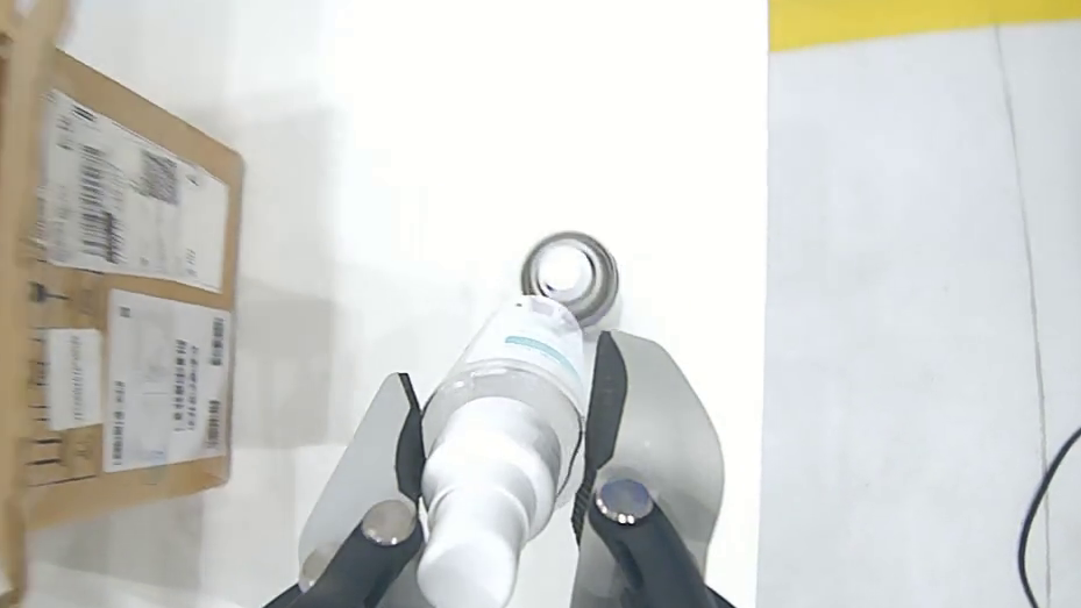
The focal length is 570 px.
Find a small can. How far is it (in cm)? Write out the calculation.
Position in the image: (567, 277)
Edges: (532, 250), (615, 297)
Apparent size = sqrt((615 - 532)^2 + (297 - 250)^2) = 95 px
Physical size ≈ 4.2 cm
Distance from the camera = focal length * physical size / apparent size = 570 * 4.2 / 95 = 25.2 cm
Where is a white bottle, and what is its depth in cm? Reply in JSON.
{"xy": [493, 460], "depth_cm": 9.3}
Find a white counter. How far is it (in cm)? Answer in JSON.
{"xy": [518, 86], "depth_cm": 34.7}
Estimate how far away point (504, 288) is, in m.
0.347
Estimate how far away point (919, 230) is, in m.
0.796
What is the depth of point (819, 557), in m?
0.805
